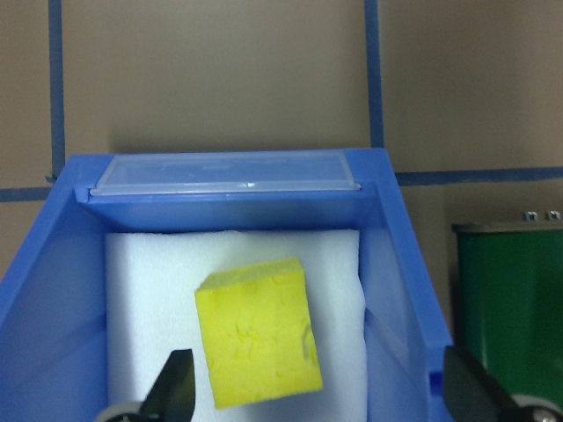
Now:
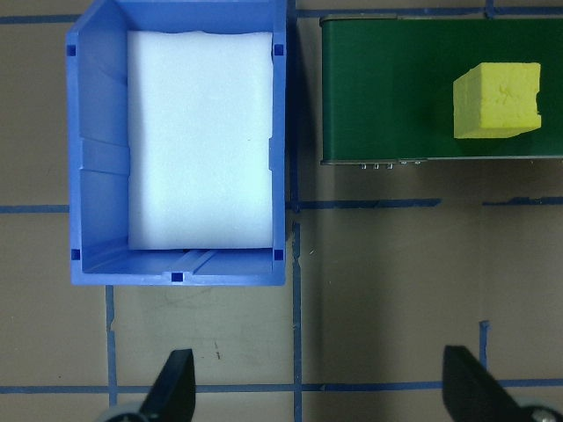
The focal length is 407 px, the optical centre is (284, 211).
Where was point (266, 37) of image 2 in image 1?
[352, 238]
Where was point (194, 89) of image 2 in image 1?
hidden
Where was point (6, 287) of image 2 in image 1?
out of view
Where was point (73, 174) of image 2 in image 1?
out of view
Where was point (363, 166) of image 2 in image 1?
out of view
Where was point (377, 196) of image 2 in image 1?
out of view
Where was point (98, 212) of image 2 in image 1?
out of view
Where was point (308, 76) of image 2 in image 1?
hidden
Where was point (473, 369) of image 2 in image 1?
on the gripper
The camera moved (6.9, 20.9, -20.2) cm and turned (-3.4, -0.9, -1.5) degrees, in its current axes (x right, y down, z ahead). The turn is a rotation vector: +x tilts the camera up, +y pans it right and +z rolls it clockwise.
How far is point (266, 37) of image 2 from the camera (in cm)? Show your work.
In image 1: (352, 238)
Lens distortion: small
Without the rotation = (352, 238) rotated by (3.4, 0.9, 1.5) degrees = (358, 216)
Disparity in y = 216 − 37 = 179 px
Pixels from centre = 216 − 211 = 5 px
Depth = (focal length × move down − pixels from centre × move ahead) / disparity = (407 × 20.9 − 5 × (-20.2)) / 179 = (8506.3 − (-101)) / 179 = 8607.3 / 179 = 48.1 cm
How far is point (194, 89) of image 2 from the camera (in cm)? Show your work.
In image 1: hidden, so can't triangulate
Depth ≈ 48.3 cm
